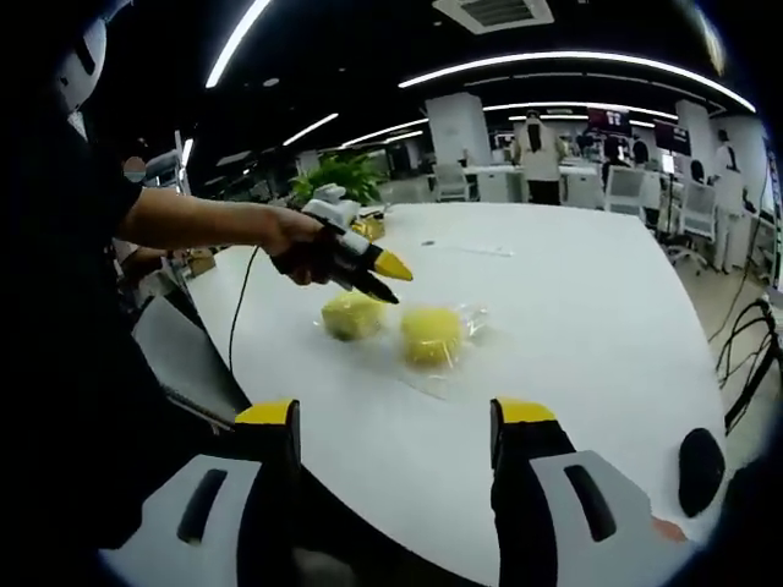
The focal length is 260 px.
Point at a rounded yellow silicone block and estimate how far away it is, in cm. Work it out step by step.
Pixel: (431, 329)
Endpoints: (404, 337), (461, 337)
Apparent size = 461 − 404 = 57 px
Actual size ≈ 7.4 cm
Distance = focal length × actual size / apparent size = 260 × 7.4 / 57 = 33.8 cm
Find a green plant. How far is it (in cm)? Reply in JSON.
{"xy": [355, 174], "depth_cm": 91.2}
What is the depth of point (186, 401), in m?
0.18
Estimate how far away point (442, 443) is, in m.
0.22
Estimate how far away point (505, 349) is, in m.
0.31
